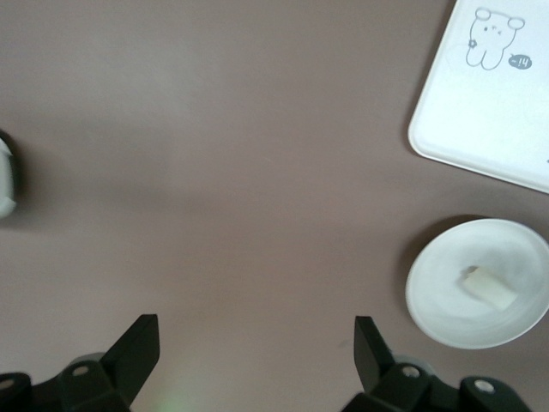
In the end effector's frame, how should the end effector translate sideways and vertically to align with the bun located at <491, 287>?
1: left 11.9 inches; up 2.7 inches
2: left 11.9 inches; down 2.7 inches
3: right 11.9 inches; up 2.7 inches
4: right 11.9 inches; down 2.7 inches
4
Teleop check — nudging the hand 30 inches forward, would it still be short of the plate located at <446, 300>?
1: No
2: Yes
1
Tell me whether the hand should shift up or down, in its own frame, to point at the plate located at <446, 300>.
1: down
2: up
1
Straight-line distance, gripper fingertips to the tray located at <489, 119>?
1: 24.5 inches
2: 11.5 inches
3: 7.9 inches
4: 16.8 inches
4
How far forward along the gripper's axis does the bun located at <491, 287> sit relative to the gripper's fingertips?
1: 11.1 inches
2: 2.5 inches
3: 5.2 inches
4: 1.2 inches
1
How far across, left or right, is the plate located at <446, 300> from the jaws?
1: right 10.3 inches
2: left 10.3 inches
1
